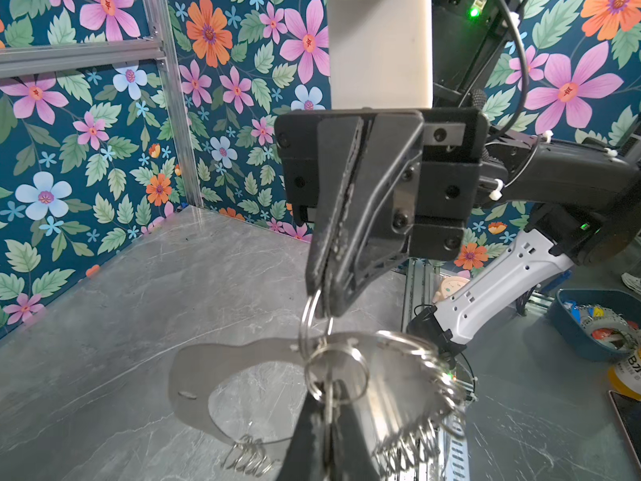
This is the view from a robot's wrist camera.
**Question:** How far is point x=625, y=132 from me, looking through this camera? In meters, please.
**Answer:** 0.476

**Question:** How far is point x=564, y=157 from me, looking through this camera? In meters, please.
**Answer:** 0.249

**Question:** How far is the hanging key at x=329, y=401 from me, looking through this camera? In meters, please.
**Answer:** 0.080

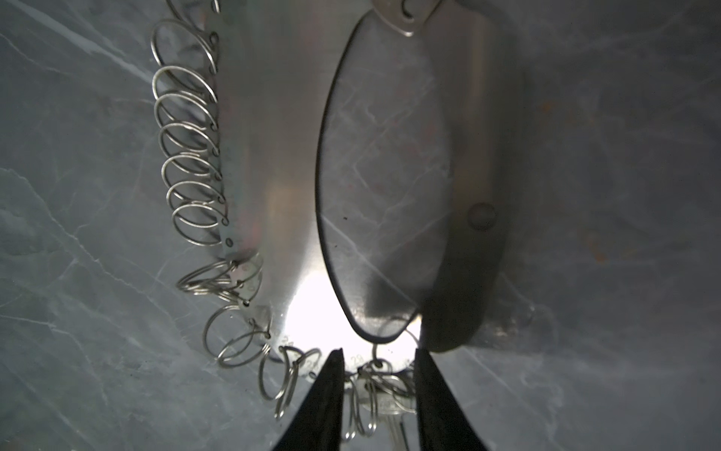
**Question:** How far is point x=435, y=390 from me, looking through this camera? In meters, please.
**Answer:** 0.069

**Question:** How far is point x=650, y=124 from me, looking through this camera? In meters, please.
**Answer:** 0.071

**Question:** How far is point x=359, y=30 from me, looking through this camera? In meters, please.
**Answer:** 0.084

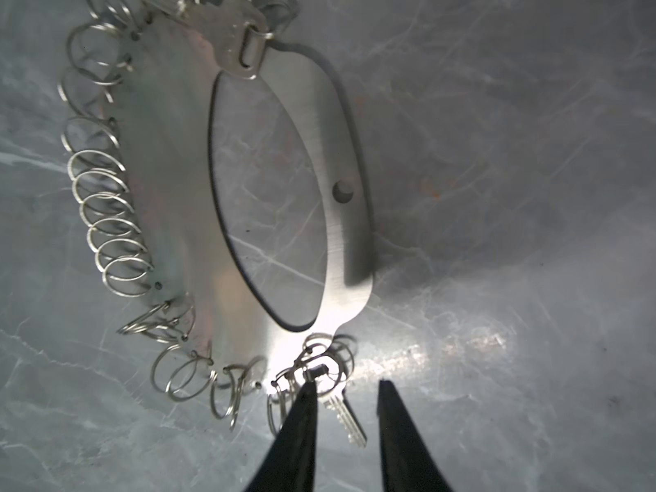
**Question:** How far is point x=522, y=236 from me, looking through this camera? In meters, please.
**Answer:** 0.108

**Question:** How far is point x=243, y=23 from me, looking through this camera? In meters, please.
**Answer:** 0.115

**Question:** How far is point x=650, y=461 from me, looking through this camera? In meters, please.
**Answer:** 0.116

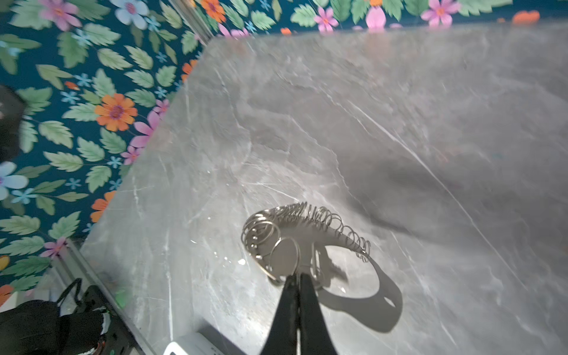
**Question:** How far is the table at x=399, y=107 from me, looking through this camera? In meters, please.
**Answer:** 0.352

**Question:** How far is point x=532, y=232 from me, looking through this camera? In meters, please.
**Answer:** 0.234

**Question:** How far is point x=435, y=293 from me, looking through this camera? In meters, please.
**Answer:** 0.244

